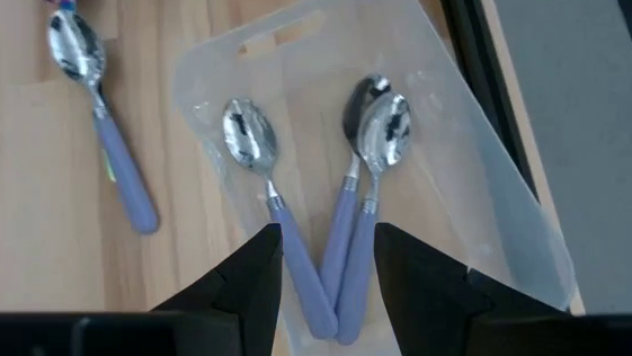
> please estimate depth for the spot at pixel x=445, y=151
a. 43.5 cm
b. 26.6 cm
b
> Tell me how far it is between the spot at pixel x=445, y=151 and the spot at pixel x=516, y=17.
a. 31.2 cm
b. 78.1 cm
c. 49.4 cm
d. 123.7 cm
d
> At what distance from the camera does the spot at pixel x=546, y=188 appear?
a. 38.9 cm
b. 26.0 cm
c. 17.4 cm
b
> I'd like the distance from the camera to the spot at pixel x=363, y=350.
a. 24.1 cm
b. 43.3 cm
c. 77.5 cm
a
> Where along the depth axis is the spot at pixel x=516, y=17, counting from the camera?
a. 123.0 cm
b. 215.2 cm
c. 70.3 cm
a
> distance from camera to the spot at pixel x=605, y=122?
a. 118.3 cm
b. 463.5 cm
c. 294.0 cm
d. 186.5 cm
a
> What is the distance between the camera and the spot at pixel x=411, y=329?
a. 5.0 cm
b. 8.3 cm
b
